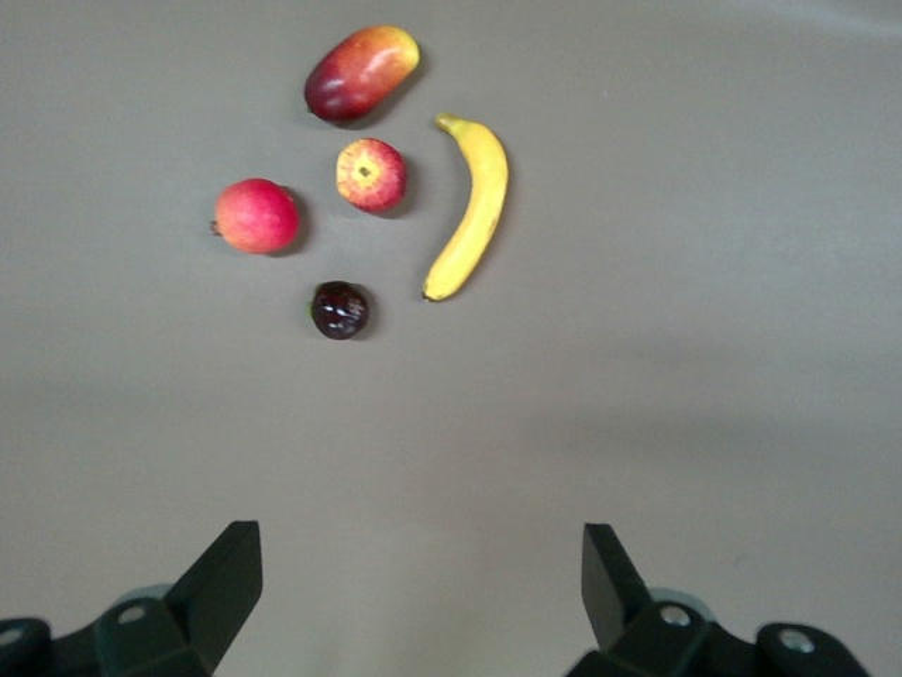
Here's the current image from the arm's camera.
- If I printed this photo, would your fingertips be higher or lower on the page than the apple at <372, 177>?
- Lower
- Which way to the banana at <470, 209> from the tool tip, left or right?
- Right
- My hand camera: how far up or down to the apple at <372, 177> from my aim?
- Up: 19.0 centimetres
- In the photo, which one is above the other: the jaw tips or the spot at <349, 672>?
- The jaw tips
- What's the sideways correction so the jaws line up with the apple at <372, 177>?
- Left: 6.9 centimetres
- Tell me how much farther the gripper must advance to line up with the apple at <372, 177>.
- 37.3 centimetres
